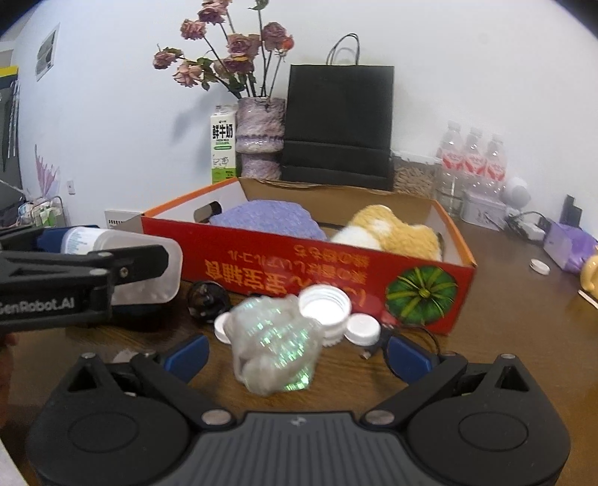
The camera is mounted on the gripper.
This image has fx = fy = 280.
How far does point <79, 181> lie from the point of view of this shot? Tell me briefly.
Roughly 44.3 inches from the viewpoint.
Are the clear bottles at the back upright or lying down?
The clear bottles at the back are standing upright.
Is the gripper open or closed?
It is open.
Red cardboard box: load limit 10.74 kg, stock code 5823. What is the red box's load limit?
The red box's load limit is 10.74 kg.
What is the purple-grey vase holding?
Dried-looking pink flowers
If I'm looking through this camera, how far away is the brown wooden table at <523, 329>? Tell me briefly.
8.9 inches from the camera.
